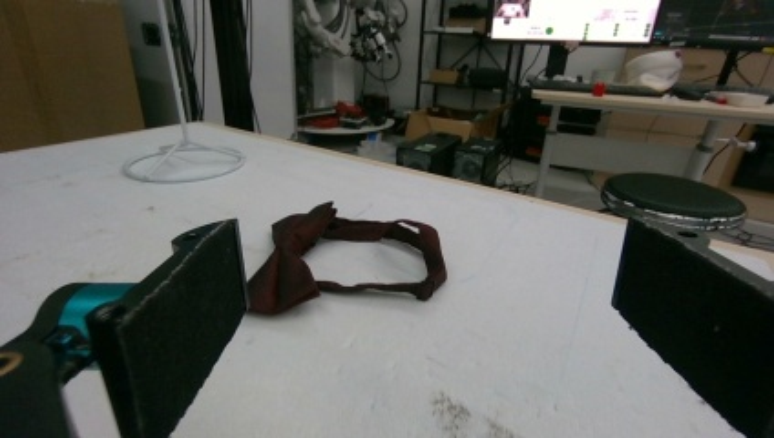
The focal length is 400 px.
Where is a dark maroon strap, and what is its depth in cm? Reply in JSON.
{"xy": [283, 285], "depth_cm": 24.5}
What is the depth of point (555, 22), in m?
1.515
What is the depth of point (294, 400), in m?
0.187
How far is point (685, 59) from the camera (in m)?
1.714
